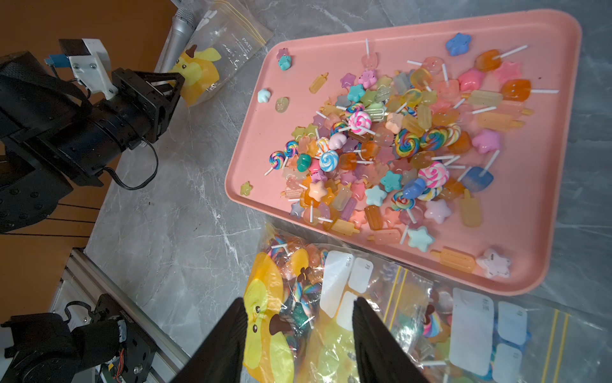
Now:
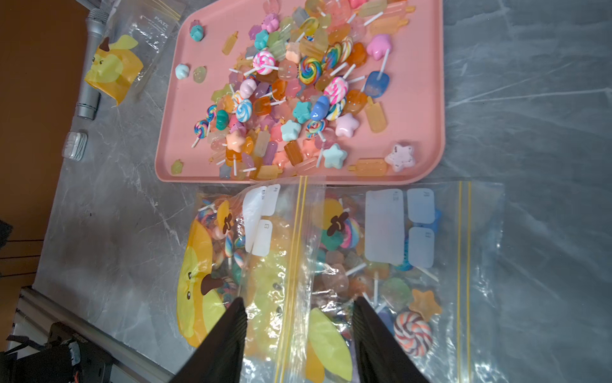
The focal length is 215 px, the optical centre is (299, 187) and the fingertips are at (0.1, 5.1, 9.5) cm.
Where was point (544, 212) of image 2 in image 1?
out of view
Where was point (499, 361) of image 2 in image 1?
out of view
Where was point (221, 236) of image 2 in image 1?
[290, 278]
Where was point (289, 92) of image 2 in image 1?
[379, 157]
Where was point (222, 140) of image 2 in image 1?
[300, 181]
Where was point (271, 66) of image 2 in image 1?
[368, 129]
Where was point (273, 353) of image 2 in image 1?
out of view
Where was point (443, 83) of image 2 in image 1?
[557, 203]
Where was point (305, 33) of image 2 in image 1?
[406, 103]
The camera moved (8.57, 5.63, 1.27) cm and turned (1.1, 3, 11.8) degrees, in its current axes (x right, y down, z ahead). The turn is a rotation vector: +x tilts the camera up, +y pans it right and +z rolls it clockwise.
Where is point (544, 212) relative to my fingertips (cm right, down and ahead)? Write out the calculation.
Same point in image 1: out of view, so can't triangulate
Depth by eye: about 15.0 cm
Right of the camera = (x - centre x) * depth / focal length = (544 - 299) * 15.0 / 215 = 17.1 cm
Down from the camera = (y - centre y) * depth / focal length = (212 - 187) * 15.0 / 215 = 1.7 cm
From the fingertips = (right, down, depth) - fingertips = (17.1, 1.7, 15.0) - (0.1, 5.1, 9.5) = (17.0, -3.4, 5.5) cm
If I closed now, would that point be between the fingertips? no
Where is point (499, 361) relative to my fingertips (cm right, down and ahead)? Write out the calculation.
Same point in image 1: out of view, so can't triangulate
Depth by eye: about 14.8 cm
Right of the camera: about 13.8 cm
Down from the camera: about 11.2 cm
From the fingertips = (right, down, depth) - fingertips = (13.8, 11.2, 14.8) - (0.1, 5.1, 9.5) = (13.7, 6.1, 5.3) cm
If I closed now, would that point be between the fingertips? no
